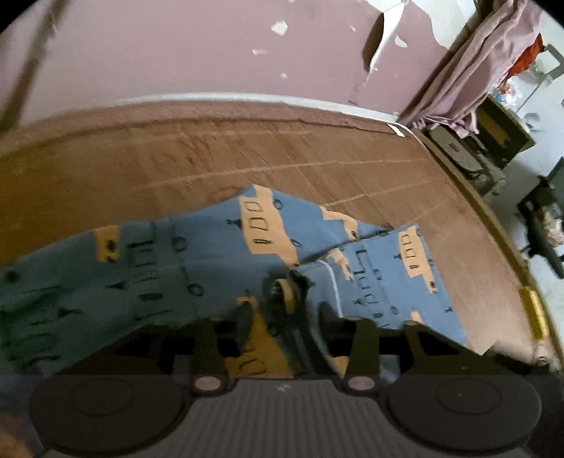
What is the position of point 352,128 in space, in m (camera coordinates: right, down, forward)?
(0.127, -0.226, 0.469)

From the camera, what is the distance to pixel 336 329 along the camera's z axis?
0.334ft

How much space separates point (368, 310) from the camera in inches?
8.26

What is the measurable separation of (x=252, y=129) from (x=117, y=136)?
0.162 metres

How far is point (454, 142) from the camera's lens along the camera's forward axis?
2.274 ft

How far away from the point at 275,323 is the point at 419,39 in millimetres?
702

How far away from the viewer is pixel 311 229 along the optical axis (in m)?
0.239

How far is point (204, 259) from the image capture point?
0.550 ft

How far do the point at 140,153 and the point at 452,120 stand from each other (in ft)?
3.019

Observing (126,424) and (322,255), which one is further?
(322,255)

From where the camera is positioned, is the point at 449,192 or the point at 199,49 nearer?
the point at 199,49

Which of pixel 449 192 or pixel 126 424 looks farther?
pixel 449 192

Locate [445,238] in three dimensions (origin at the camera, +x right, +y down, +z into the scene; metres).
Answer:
(0.275, -0.009, 0.400)

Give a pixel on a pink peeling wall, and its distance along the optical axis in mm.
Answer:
(212,53), 265 mm

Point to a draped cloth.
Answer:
(476, 63)

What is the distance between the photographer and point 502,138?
70.2 centimetres

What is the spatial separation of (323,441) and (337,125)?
475 mm

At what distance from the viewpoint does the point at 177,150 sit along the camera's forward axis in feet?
0.732

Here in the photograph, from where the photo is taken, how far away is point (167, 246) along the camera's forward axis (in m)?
0.159

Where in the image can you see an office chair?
(535, 228)
